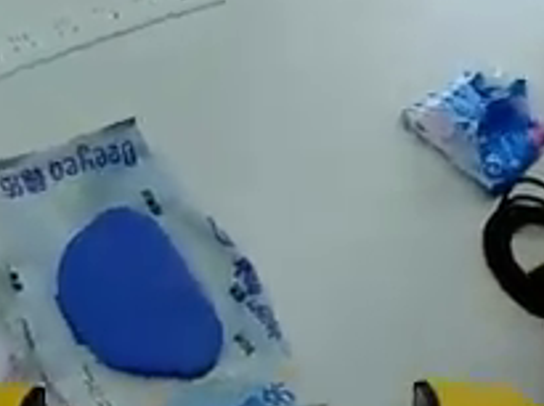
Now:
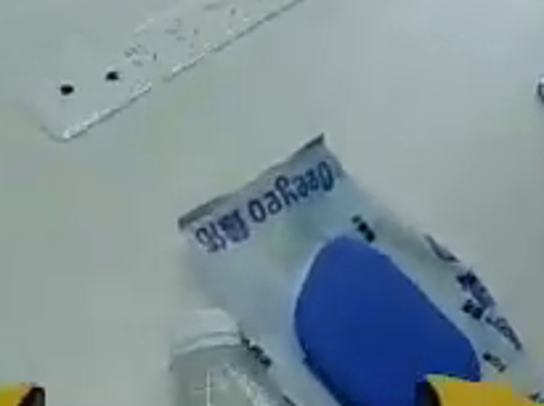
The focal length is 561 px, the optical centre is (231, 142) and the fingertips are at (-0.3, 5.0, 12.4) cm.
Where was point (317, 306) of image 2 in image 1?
[81, 255]
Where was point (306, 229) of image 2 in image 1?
[99, 194]
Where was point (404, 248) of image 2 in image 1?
[188, 226]
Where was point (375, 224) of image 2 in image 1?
[164, 201]
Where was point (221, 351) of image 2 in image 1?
out of view
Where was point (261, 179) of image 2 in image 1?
[67, 144]
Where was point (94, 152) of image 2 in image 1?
out of view
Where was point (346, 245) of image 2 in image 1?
[126, 213]
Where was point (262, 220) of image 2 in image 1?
[59, 179]
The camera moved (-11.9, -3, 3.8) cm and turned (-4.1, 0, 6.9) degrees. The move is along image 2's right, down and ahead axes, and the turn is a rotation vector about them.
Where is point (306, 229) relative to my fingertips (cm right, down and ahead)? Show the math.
Same point in image 1: (99, 194)
Lens distortion: small
With the camera's turn undone = (99, 194) rotated by (4.1, 0, -6.9) degrees = (104, 169)
Parallax in x = 104 - 306 = -202 px
Pixels from centre = 104 - 231 = -127 px
Depth = (focal length * move right - pixels from centre * move ahead) / parallax = (561 * (-11.9) - (-127) * 3.8) / (-202) = (-6675.9 - (-482.6)) / (-202) = -6193.3 / (-202) = 30.7 cm
Right of the camera = (x - centre x) * depth / focal length = (306 - 231) * 30.7 / 561 = 4.1 cm
Down from the camera = (y - centre y) * depth / focal length = (229 - 142) * 30.7 / 561 = 4.8 cm
Offset = (right, down, depth) - fingertips = (4.1, 4.8, 30.7) - (-0.3, 5.0, 12.4) = (4.4, -0.2, 18.3) cm
Between the fingers? no
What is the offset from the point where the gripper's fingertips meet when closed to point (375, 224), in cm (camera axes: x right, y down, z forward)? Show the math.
Same point in image 1: (164, 201)
Lens distortion: small
With the camera's turn undone = (164, 201) rotated by (4.1, 0, -6.9) degrees = (169, 168)
Parallax in x = 169 - 375 = -206 px
Pixels from centre = 169 - 231 = -62 px
Depth = (focal length * move right - pixels from centre * move ahead) / parallax = (561 * (-11.9) - (-62) * 3.8) / (-206) = (-6675.9 - (-235.6)) / (-206) = -6440.3 / (-206) = 31.3 cm
Right of the camera: about 8.3 cm
Down from the camera: about 4.7 cm
Offset = (right, down, depth) - fingertips = (8.3, 4.7, 31.3) - (-0.3, 5.0, 12.4) = (8.6, -0.3, 18.9) cm
Between the fingers? no
